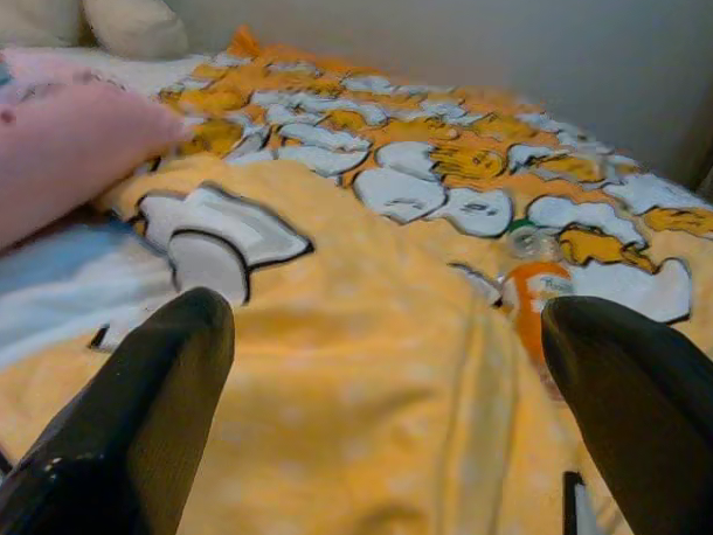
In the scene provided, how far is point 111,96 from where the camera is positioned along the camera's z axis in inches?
15.69

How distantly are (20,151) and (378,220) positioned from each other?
0.816ft

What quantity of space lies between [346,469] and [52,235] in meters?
0.323

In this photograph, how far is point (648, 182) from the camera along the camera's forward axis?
718mm

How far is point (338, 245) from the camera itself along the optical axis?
0.307m

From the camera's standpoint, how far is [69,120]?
1.160 feet

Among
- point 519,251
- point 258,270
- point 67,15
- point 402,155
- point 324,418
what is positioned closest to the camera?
point 324,418

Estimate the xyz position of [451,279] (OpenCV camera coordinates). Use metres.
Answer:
(0.062, 0.008, 0.308)

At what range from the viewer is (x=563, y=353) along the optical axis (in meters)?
0.097

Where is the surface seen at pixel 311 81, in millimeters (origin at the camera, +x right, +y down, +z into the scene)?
(-98, -406, 1037)

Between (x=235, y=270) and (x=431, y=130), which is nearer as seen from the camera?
(x=235, y=270)

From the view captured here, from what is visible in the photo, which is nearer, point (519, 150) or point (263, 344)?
point (263, 344)

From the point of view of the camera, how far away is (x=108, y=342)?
0.892 ft

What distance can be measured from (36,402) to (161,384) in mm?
210

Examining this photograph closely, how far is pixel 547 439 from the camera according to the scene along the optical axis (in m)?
0.241

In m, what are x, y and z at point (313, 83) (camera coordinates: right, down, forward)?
(-0.091, -0.394, 1.018)

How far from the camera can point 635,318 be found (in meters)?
0.084

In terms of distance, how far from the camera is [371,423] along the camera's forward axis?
22.2 centimetres

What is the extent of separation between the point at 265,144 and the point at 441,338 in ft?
1.594

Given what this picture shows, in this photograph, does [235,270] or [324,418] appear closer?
[324,418]

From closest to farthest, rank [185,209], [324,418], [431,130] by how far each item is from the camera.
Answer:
[324,418], [185,209], [431,130]

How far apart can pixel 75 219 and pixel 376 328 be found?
0.313 meters

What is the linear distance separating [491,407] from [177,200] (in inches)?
10.34
